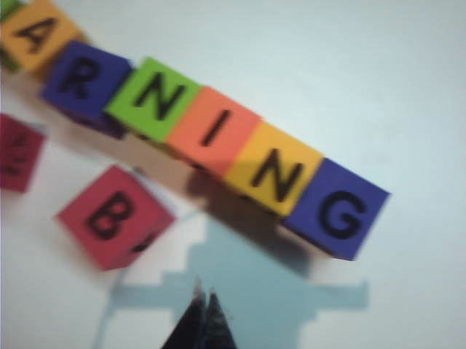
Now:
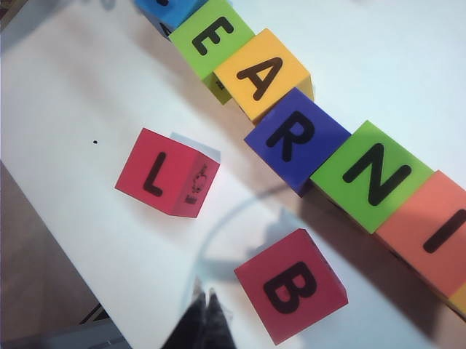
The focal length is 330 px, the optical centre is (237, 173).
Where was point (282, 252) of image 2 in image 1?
[101, 187]
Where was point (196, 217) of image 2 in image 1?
[27, 192]
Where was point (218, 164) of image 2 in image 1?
[40, 136]
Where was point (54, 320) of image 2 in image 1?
out of view
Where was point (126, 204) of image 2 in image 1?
out of view
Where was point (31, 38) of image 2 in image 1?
out of view
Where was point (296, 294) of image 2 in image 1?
[119, 218]
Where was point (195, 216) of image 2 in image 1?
[26, 191]
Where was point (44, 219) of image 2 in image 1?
out of view
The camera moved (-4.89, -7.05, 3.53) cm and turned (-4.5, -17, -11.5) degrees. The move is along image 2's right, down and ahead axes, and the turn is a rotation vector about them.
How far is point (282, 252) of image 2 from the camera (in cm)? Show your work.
Match in image 1: (101, 187)
Lens distortion: small
With the camera's turn undone = (101, 187) rotated by (4.5, 17, 11.5) degrees = (208, 145)
Shift in y = 145 - 252 = -107 px
Pixels from centre = 145 - 173 = -28 px
Depth = (focal length · move down - pixels from centre · move ahead) / shift = (330 · (-7.05) - (-28) · 3.53) / (-107) = (-2326.5 - (-98.84)) / (-107) = -2227.66 / (-107) = 20.8 cm
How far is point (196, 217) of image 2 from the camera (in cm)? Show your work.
Match in image 1: (27, 192)
Lens distortion: small
With the camera's turn undone = (27, 192) rotated by (4.5, 17, 11.5) degrees = (148, 137)
Shift in y = 137 - 217 = -80 px
Pixels from centre = 137 - 173 = -36 px
Depth = (focal length · move down - pixels from centre · move ahead) / shift = (330 · (-7.05) - (-36) · 3.53) / (-80) = (-2326.5 - (-127.08)) / (-80) = -2199.42 / (-80) = 27.5 cm
